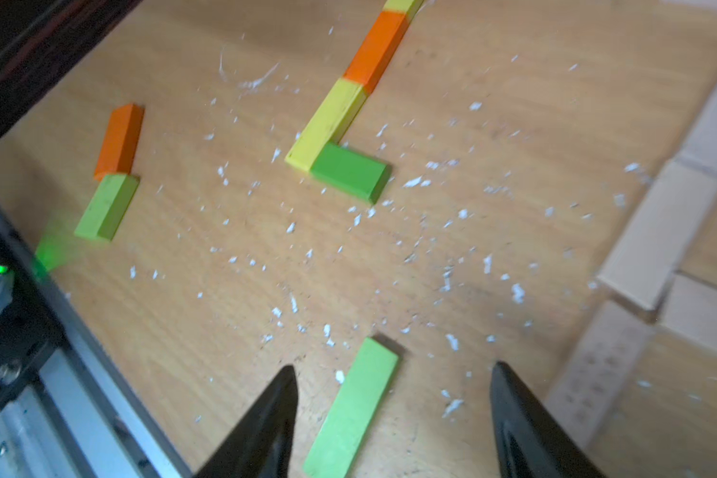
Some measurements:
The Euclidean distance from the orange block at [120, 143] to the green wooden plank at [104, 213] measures 7.7 cm.
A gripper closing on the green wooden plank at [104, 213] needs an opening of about 3.4 cm.
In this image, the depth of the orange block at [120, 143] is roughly 33.8 cm.
